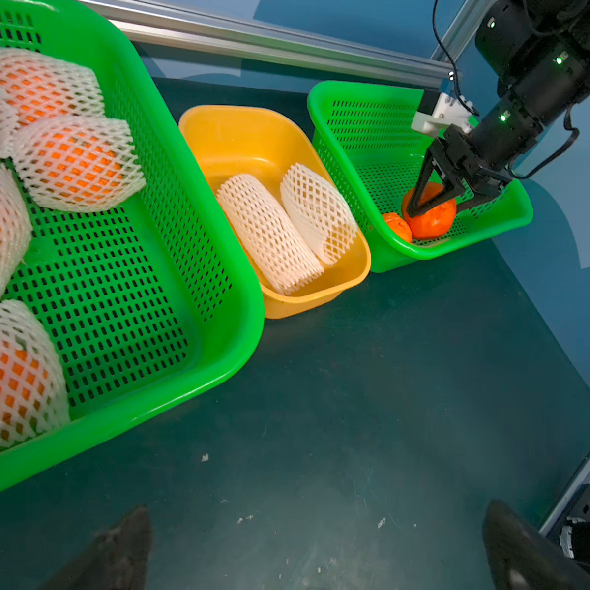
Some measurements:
Operator: which way to nudge the arm for the orange at x=430, y=226, left or right
Use a full sentence.
Robot: Compared with the jaws, the orange at x=430, y=226 is off to the right.
Operator: What about the perforated green plastic basket at x=135, y=281, within 60 cm of the jaw tips? Reply YES or NO.
Robot: YES.
Operator: What forward advance puts the fingertips level with the orange at x=430, y=226? Measure in cm. Use a full sentence.
Robot: Depth-wise, along the approach, the orange at x=430, y=226 lies in front of the fingers by 38.3 cm.
